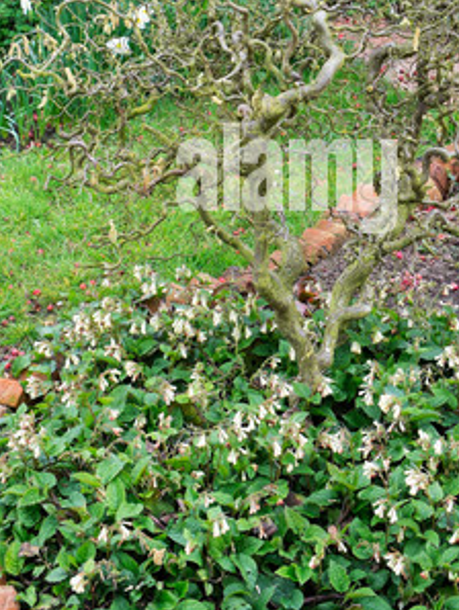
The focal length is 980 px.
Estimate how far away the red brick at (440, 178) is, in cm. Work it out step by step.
Edges: (438, 157), (439, 201)
Physical size ~ 17.5 cm
Apparent size = sqrt((439 - 438)**2 + (201 - 157)**2) = 44 px
Depth = focal length * physical size / apparent size = 980 * 17.5 / 44 = 389.8 cm
